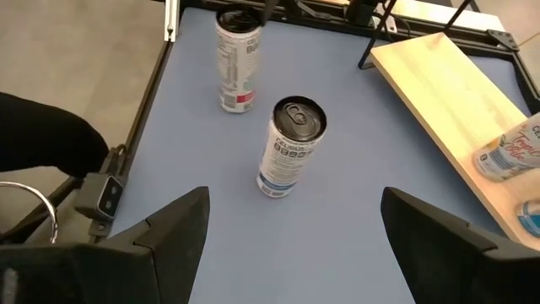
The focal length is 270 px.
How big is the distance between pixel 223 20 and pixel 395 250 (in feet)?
1.01

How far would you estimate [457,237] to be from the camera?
0.221 ft

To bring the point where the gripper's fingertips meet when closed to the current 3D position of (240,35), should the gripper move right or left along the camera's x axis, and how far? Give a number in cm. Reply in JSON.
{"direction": "left", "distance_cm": 5.0}

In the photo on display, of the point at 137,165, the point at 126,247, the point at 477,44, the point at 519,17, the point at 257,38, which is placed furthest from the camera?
the point at 519,17

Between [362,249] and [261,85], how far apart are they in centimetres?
30.4

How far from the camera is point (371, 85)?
1.694 ft

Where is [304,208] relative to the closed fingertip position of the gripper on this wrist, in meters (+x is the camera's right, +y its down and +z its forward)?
(0.031, 0.058, 0.273)

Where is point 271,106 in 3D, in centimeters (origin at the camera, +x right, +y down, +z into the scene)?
(-0.5, -7.8, 45.7)

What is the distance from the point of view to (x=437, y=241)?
0.07 metres

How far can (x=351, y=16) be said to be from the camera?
567 millimetres

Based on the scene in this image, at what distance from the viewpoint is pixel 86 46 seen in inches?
60.31

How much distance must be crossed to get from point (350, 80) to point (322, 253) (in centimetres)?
32.1

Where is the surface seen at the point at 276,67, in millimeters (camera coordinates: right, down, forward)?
(4, -156, 500)

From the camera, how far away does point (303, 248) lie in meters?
0.36

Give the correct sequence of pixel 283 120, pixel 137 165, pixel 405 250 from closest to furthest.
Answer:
pixel 405 250 < pixel 283 120 < pixel 137 165

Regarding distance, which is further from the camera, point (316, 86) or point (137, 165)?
point (316, 86)

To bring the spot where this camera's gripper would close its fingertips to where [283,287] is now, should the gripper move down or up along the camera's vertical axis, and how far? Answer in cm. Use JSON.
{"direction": "down", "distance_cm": 14.5}

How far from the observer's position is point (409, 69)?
48.8 centimetres

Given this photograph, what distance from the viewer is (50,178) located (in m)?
1.13

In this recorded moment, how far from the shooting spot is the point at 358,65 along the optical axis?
536 millimetres

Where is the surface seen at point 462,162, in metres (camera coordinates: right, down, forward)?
(0.285, 0.014, 0.409)

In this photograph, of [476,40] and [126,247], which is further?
[476,40]

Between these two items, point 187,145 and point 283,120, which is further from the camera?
point 187,145

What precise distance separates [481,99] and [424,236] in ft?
1.74

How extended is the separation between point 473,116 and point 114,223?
0.57 metres

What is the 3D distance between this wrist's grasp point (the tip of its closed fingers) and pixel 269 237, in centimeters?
26.5

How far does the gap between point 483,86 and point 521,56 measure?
22.5cm
